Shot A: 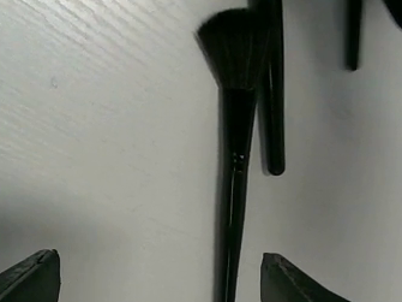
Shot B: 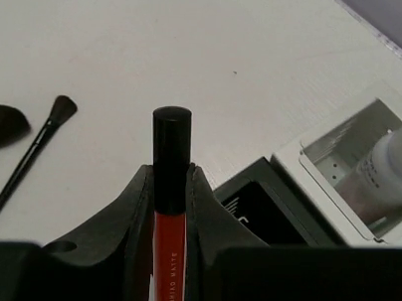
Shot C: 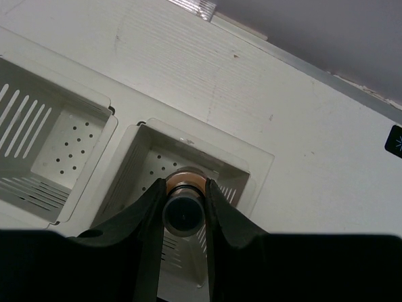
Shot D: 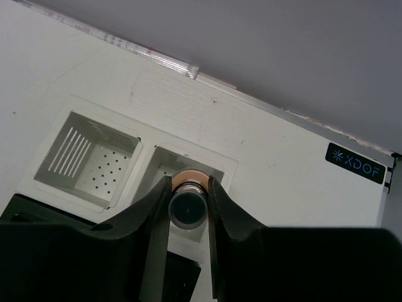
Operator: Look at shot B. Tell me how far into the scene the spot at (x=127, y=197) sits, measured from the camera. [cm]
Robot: About 11.1 cm from the camera.
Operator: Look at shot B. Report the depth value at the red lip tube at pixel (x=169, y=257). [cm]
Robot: The camera is 15.5 cm from the red lip tube at pixel (x=169, y=257).
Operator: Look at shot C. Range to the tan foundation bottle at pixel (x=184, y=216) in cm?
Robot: It's about 12.0 cm away.
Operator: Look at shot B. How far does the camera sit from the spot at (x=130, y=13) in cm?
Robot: 49.1 cm, roughly.
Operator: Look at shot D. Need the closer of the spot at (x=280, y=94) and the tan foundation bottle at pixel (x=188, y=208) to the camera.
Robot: The tan foundation bottle at pixel (x=188, y=208) is closer to the camera.
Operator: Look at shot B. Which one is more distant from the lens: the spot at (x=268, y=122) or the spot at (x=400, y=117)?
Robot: The spot at (x=268, y=122) is more distant.
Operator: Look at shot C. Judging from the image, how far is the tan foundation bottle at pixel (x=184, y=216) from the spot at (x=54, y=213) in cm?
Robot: About 9.6 cm, straight-line.
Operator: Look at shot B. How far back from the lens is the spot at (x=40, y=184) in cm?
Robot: The spot at (x=40, y=184) sits about 40.5 cm away.
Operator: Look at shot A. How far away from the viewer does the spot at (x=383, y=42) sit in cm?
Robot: It's roughly 31.5 cm from the lens.
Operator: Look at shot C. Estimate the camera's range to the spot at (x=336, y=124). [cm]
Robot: It's 31.0 cm away.
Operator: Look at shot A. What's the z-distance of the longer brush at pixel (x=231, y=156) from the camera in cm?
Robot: 26.7 cm, roughly.
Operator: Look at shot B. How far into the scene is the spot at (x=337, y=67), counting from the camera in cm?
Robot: 44.9 cm or so.
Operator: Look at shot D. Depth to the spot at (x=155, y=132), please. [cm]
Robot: I'd estimate 25.0 cm.
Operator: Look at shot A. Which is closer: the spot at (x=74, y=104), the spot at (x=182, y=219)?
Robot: the spot at (x=74, y=104)
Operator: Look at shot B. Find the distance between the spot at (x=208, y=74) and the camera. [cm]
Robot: About 45.1 cm from the camera.
